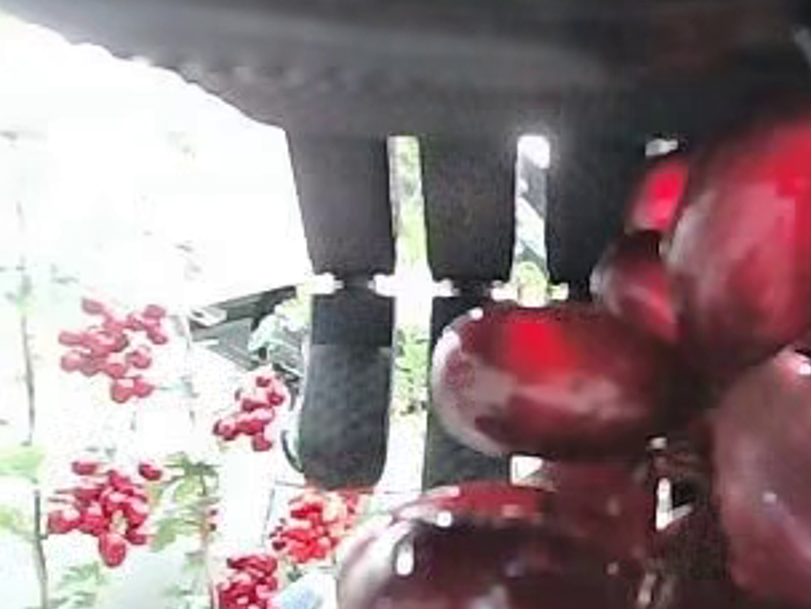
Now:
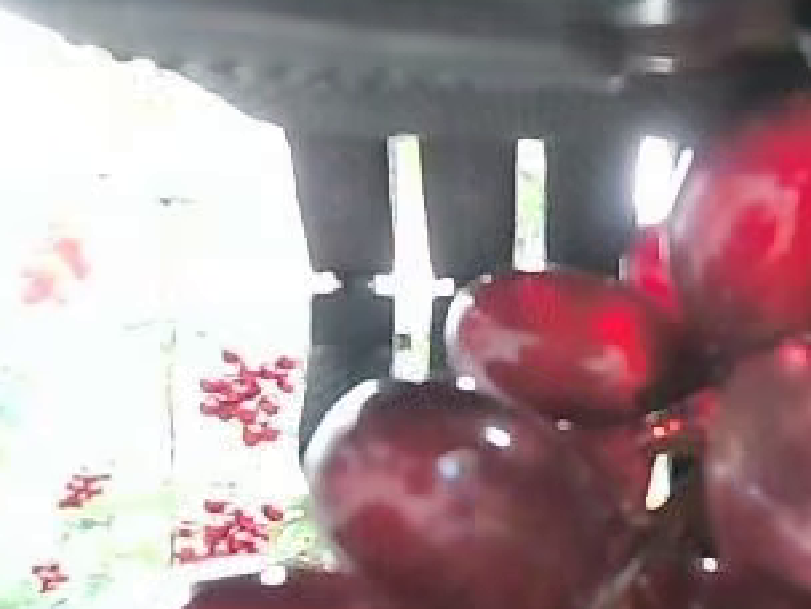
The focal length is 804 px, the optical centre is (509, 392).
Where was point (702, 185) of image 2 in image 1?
moved
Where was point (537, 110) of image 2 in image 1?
on the gripper
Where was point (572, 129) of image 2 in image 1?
on the gripper
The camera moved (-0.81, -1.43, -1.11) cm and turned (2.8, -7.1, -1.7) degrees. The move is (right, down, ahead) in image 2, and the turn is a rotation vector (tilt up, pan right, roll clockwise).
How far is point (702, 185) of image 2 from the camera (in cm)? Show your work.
Match in image 1: it moved, so can't triangulate
Depth ≈ 8.4 cm
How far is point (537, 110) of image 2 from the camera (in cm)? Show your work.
Match in image 1: it moves with the camera, so can't triangulate
Depth ≈ 8.0 cm
